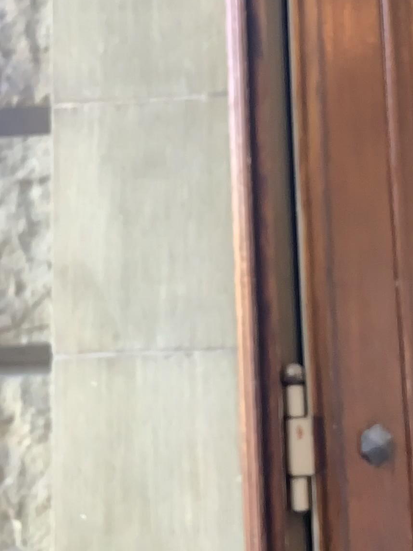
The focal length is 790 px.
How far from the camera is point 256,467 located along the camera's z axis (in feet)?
4.46

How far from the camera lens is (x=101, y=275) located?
5.08ft

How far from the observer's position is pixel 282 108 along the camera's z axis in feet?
4.53

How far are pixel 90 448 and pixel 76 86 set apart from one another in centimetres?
72

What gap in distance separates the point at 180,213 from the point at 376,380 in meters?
0.50

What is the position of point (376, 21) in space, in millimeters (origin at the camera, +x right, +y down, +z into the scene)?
(304, -453, 1378)

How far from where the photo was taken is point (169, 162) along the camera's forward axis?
1.55 m

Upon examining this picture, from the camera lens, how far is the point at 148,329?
1531mm

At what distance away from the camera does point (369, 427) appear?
1297 mm

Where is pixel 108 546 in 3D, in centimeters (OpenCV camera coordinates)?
(-18, 51, 151)

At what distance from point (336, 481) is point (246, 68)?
0.70m

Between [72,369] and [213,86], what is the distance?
2.04 feet

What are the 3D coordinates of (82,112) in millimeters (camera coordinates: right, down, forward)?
(-249, -329, 1580)

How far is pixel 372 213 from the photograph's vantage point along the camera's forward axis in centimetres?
134

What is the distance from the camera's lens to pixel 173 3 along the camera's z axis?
1.58 metres

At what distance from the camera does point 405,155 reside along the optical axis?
4.51ft

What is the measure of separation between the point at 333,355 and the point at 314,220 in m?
0.23
